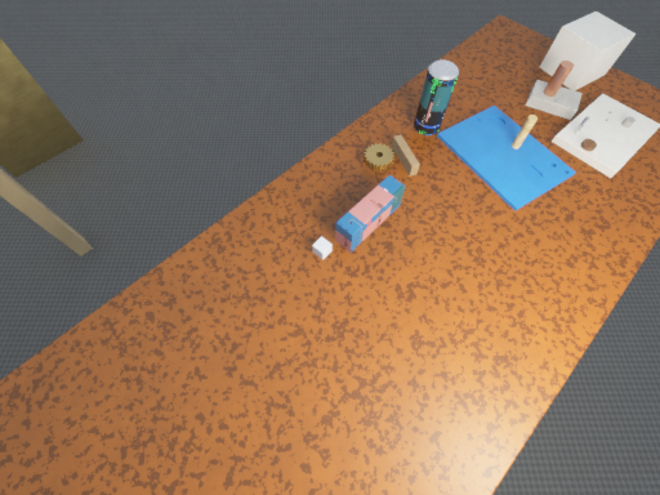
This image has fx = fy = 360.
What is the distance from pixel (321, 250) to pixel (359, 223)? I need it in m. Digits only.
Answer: 0.074
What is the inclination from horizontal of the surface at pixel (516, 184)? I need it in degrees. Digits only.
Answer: 0
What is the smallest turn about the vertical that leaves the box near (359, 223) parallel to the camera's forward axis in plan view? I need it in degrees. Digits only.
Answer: 43
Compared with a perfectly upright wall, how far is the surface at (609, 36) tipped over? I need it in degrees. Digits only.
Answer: 90
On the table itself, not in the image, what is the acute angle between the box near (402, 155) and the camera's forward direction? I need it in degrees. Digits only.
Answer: 20
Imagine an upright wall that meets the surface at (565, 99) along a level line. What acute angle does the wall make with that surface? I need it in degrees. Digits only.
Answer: 88
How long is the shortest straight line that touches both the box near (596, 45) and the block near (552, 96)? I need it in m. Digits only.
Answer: 0.034
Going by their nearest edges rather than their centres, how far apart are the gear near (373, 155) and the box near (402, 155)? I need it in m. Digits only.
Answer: 0.009
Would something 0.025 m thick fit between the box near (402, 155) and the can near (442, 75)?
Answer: yes
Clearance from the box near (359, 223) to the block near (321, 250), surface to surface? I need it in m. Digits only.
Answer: 0.018
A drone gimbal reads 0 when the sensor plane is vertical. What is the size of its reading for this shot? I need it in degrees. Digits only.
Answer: 62
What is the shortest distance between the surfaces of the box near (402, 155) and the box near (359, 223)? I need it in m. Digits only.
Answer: 0.065
